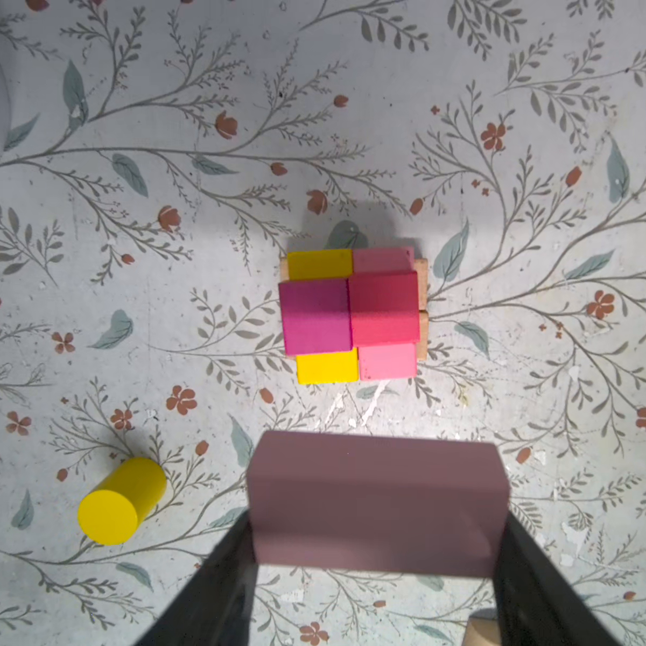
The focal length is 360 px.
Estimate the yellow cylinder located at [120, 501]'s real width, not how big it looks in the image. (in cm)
2.8cm

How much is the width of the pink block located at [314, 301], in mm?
29mm

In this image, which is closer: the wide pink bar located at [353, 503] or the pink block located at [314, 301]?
the wide pink bar

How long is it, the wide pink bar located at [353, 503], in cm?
5.9cm

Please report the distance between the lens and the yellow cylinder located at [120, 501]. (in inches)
7.3in

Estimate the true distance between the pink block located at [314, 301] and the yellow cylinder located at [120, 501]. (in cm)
14.4cm

